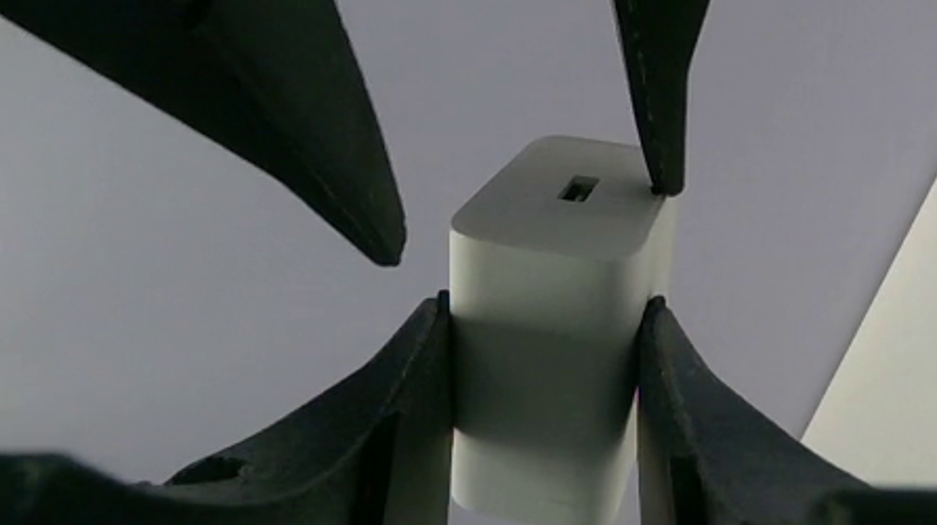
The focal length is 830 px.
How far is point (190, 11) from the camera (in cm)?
10.4
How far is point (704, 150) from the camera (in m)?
0.61
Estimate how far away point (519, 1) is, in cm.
57.8
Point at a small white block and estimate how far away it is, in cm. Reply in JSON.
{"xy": [553, 347], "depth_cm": 13.1}
